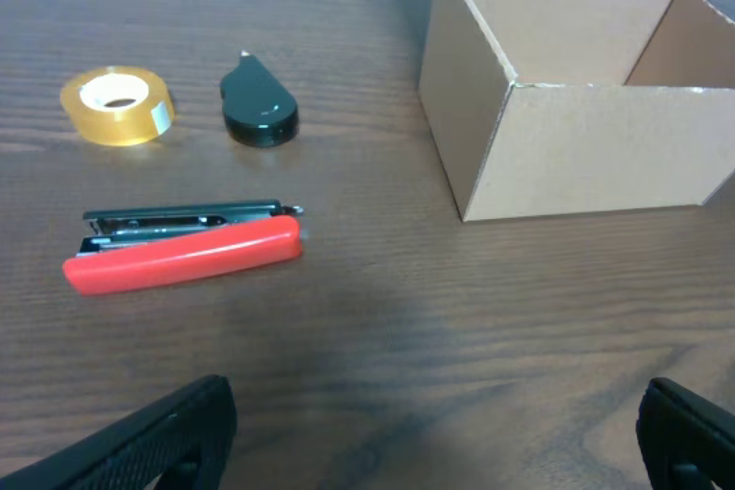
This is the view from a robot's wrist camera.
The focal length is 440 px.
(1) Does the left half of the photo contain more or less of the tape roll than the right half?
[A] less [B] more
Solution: B
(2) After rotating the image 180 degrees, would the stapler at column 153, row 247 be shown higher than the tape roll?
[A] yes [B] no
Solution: A
